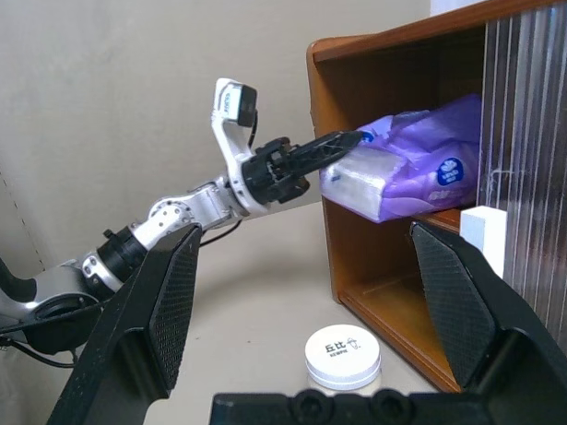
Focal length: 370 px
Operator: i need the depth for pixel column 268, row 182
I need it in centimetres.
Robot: 34.1 centimeters
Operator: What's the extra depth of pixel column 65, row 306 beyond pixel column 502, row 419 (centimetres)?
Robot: 25.8 centimeters
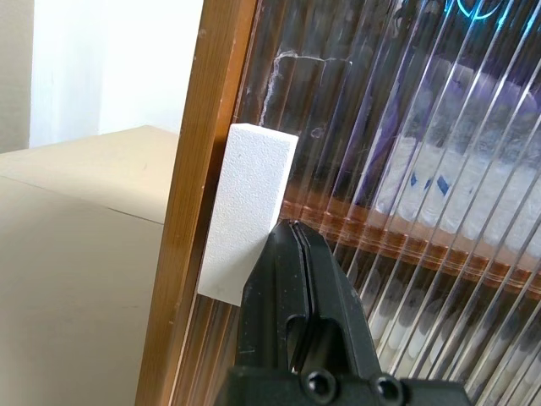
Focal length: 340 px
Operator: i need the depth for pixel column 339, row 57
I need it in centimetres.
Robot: 10.0 centimeters
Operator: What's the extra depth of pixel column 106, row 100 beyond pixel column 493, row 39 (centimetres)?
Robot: 67.2 centimeters
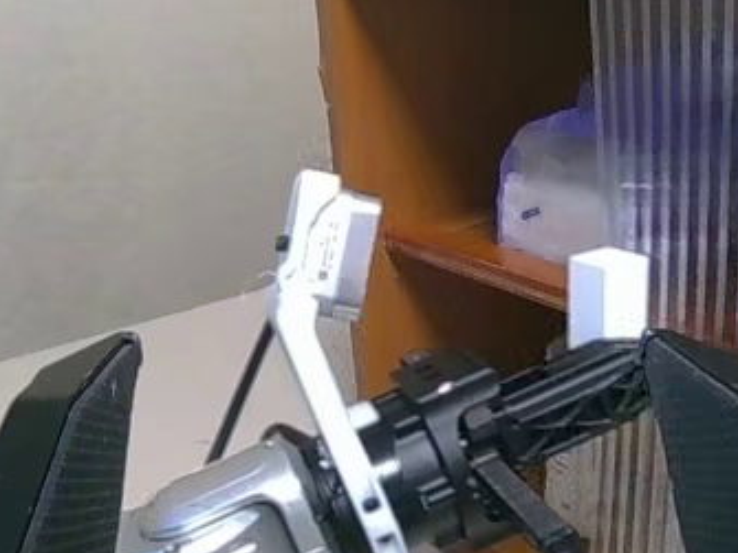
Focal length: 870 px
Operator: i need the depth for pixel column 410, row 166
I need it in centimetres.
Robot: 39.9 centimeters
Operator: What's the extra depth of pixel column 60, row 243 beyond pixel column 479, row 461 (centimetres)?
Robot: 63.9 centimeters
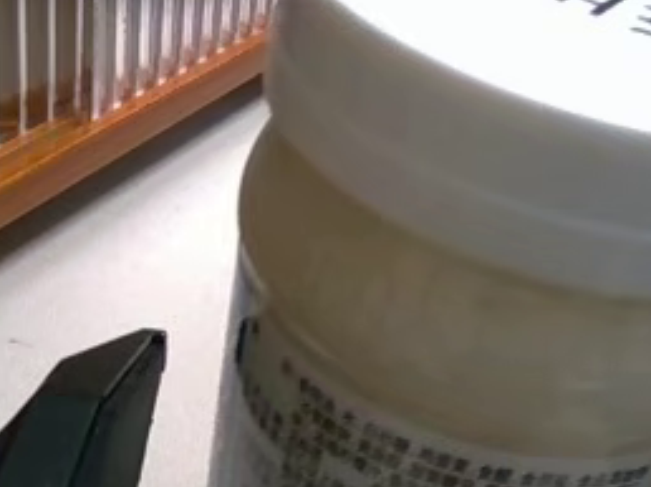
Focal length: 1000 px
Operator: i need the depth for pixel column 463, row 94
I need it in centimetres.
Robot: 7.0 centimeters
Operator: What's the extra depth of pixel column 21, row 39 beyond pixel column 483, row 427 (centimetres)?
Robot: 10.5 centimeters
